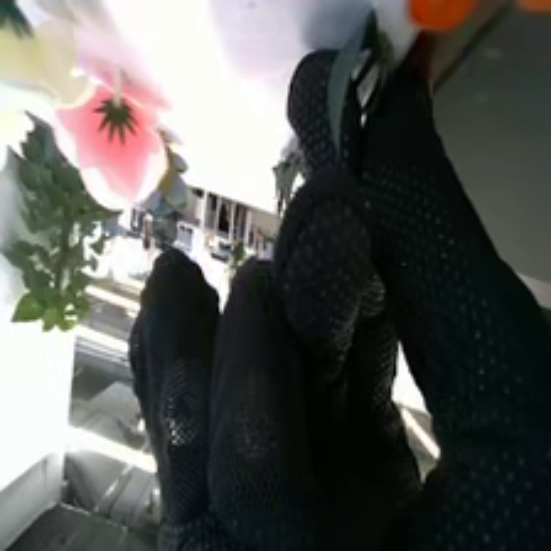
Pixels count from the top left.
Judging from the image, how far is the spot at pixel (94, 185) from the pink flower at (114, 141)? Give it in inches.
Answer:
0.6 inches
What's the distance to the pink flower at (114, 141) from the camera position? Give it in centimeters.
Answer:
13.7 centimeters
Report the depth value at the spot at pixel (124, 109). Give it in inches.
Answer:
5.5 inches
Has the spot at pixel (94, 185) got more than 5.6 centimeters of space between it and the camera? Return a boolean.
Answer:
true
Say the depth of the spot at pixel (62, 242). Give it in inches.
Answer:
118.6 inches
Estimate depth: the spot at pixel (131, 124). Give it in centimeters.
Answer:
14.2 centimeters
